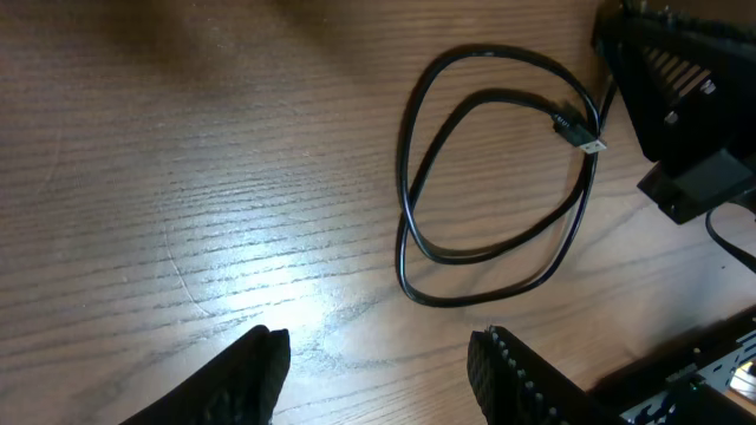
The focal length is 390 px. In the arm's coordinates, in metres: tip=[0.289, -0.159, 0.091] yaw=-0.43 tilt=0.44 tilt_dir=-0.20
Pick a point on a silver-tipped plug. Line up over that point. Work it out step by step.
Silver-tipped plug: at (580, 128)
Going straight down, the gripper lands at: (289, 214)
Gap right in the image ≈ 0.178 m
Gap up in the image ≈ 0.033 m
Image right, in the arm's axes = (cos(yaw), sin(yaw)) = (cos(-0.43), sin(-0.43)) = (0.909, -0.417)
Image up, in the arm's axes = (-sin(yaw), cos(yaw)) = (0.417, 0.909)
Move = gap right · image right + gap up · image up = 0.178 · (0.909, -0.417) + 0.033 · (0.417, 0.909) = (0.176, -0.044) m
Target = tip + move = (0.289, -0.159) + (0.176, -0.044) = (0.465, -0.203) m
Length of the move = √(0.176² + (-0.044)²) = 0.181 m
Lined up before the move (within 0.02 m)? 0.181 ≥ 0.02, so no
